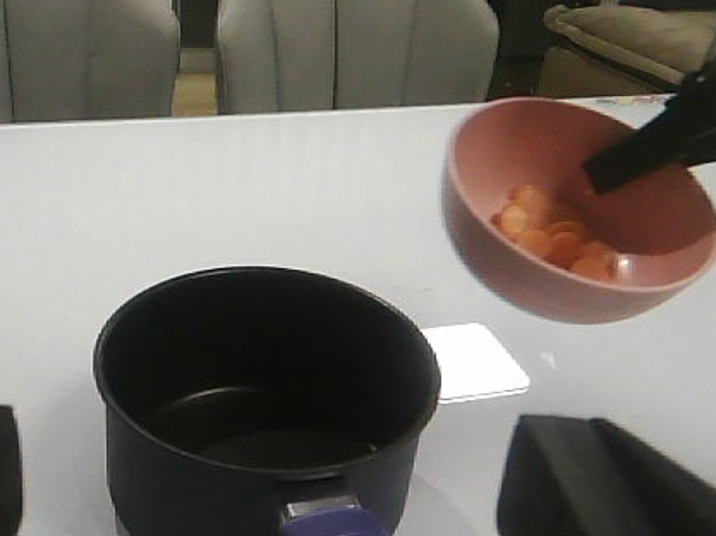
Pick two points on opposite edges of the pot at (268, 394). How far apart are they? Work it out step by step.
Real size ≈ 13.9 cm
Opposite edges: (123, 524), (408, 487)
Size in pixels = sqrt((408 - 123)^2 + (524 - 487)^2) = 287 px
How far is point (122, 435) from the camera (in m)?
0.383
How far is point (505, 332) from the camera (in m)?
0.601
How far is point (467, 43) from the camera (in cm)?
136.2
